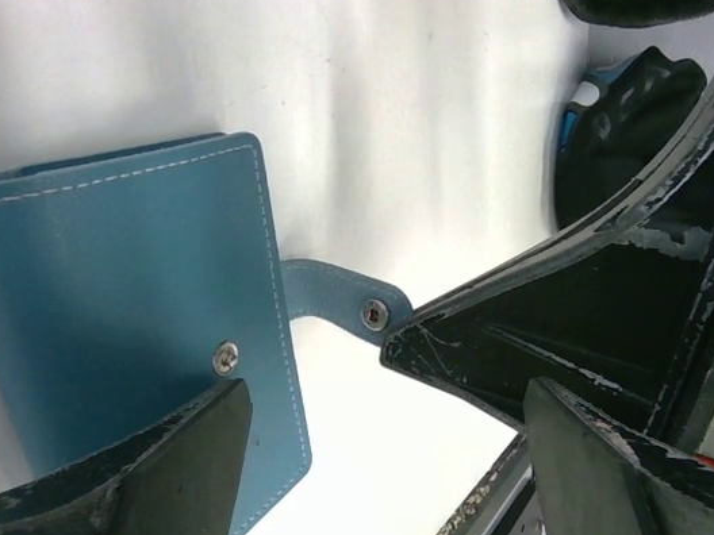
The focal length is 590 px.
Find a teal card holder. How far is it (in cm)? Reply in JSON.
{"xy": [134, 295], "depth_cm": 12.5}
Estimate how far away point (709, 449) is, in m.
0.12
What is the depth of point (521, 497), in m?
0.43
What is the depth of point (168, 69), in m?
0.14
